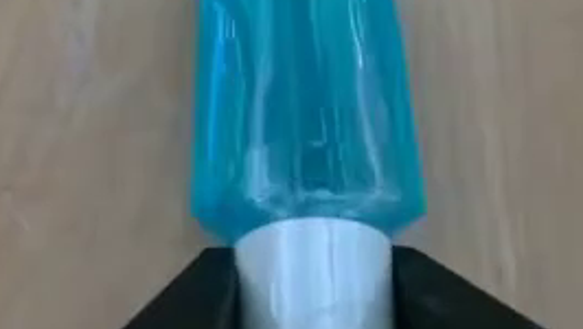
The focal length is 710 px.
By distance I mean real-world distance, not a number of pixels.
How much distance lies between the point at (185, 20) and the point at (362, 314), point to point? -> roughly 6.1 centimeters
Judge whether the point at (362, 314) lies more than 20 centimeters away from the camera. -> no
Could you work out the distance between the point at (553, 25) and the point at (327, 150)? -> roughly 6.0 centimeters
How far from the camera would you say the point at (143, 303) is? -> roughly 9.8 centimeters
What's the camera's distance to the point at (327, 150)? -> roughly 9.7 centimeters
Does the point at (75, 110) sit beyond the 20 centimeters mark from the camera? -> no
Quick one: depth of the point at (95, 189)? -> roughly 10.5 centimeters
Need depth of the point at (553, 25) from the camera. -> roughly 13.2 centimeters
